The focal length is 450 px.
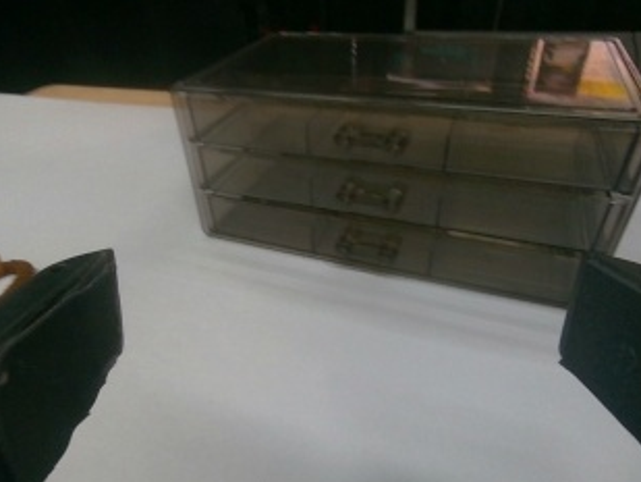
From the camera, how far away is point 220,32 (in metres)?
1.53

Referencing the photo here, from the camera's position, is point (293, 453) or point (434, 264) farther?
point (434, 264)

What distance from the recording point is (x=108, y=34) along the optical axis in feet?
4.41

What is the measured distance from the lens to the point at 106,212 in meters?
0.34

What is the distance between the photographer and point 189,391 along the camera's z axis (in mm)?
213

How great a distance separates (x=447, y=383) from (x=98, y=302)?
0.579 feet

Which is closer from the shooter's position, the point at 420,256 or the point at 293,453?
the point at 293,453

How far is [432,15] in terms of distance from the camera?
6.127 ft

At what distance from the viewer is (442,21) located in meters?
1.87

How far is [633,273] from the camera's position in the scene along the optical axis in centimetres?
7.9

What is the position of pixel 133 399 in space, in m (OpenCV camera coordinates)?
(-0.089, 0.076, 0.210)

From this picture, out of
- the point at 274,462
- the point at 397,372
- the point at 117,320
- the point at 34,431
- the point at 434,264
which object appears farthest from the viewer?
the point at 434,264

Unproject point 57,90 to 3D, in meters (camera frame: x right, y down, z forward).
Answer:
(-0.399, -0.228, 0.657)

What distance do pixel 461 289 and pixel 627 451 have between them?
4.01 inches

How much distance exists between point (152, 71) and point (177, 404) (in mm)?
1505

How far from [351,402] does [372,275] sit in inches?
3.39

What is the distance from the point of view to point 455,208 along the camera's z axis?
0.769ft

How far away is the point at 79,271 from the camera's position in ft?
0.24

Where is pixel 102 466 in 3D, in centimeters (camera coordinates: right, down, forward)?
(-9.3, 9.6, 18.5)

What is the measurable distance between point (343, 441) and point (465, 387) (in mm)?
62

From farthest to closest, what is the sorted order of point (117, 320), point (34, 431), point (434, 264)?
point (434, 264) > point (117, 320) > point (34, 431)

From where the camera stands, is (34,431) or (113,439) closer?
(34,431)

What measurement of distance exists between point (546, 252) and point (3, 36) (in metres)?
1.41
